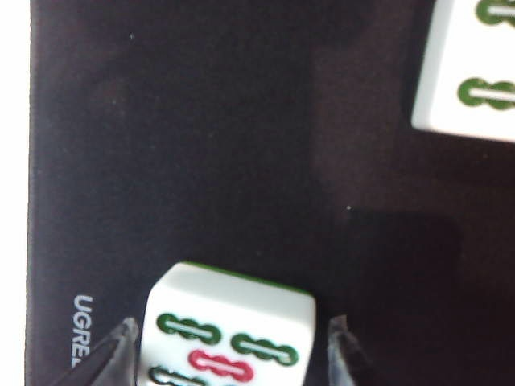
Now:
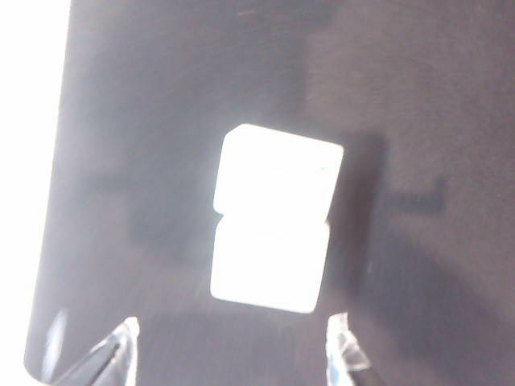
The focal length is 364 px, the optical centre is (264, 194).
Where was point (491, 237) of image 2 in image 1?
out of view
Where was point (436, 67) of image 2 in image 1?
out of view
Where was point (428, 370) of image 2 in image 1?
out of view
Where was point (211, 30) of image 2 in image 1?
out of view
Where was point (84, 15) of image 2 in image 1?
out of view
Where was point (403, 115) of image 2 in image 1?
out of view
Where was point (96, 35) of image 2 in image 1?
out of view
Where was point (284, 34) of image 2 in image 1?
out of view
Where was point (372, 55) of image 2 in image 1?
out of view
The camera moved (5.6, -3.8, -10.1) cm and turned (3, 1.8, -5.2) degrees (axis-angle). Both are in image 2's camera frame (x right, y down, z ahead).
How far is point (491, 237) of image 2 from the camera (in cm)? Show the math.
In image 1: out of view, so can't triangulate
Estimated depth: about 18.2 cm
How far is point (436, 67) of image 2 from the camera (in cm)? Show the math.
In image 1: out of view, so can't triangulate
Estimated depth: about 17.2 cm
